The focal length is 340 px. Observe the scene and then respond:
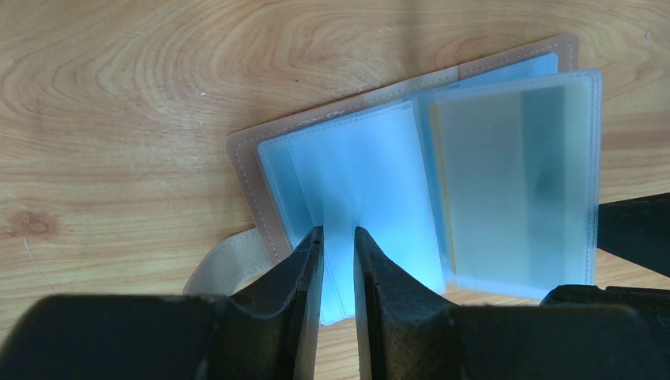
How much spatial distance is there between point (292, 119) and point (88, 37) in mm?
74

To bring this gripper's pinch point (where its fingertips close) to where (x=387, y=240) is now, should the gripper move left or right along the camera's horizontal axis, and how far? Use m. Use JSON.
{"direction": "right", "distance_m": 0.023}

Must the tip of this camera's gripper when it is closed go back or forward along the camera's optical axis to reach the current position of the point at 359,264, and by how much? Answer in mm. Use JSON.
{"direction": "back", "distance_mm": 46}

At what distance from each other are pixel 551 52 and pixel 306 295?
0.501ft

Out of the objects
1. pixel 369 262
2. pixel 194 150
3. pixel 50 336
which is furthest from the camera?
pixel 194 150

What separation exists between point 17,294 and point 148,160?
7.7cm

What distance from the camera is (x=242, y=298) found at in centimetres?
7.4

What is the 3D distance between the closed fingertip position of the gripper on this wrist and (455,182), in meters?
0.056

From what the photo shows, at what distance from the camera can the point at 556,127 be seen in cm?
11.9

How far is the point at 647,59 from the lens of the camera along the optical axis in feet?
0.553

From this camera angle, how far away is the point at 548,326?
0.032 metres

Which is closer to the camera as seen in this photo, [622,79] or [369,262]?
[369,262]

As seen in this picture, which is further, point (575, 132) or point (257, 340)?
point (575, 132)

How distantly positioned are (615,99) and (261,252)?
0.626 ft

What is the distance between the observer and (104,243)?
0.138m

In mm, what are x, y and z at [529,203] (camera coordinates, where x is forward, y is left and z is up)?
(135, -75, -4)

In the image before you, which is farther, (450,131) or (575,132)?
(450,131)

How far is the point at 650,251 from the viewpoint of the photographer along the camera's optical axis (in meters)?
0.118

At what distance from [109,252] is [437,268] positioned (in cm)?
14.5

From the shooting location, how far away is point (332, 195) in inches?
5.74

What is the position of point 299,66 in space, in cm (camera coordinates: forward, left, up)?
(13.4, 1.6, 5.0)

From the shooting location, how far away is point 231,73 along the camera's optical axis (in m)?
0.129

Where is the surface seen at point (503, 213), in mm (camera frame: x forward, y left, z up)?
(143, -68, -8)

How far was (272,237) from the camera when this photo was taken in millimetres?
152

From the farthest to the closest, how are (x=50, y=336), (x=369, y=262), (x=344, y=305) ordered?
1. (x=344, y=305)
2. (x=369, y=262)
3. (x=50, y=336)

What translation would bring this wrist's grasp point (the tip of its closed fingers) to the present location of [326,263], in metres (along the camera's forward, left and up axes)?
(0.006, 0.005, -0.014)

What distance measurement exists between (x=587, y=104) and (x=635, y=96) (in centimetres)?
9.6
